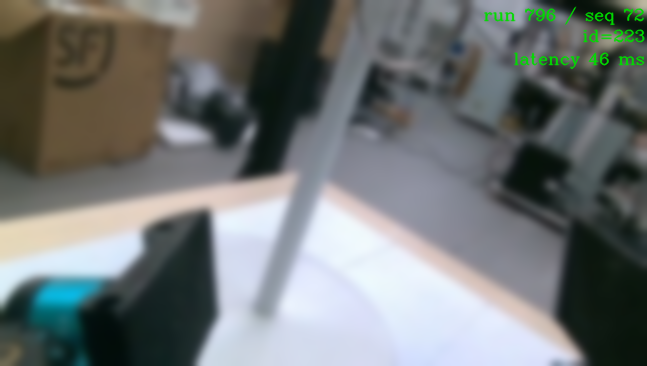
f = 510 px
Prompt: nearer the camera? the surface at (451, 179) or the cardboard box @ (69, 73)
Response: cardboard box @ (69, 73)

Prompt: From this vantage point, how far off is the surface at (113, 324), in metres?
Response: 0.06

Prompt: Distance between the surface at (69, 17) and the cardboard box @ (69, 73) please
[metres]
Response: 0.17

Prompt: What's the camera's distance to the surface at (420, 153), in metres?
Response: 3.46

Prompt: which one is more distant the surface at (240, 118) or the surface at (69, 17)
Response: surface at (240, 118)

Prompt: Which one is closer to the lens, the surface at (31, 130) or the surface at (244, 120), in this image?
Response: surface at (31, 130)

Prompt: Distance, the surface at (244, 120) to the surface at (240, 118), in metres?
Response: 0.03

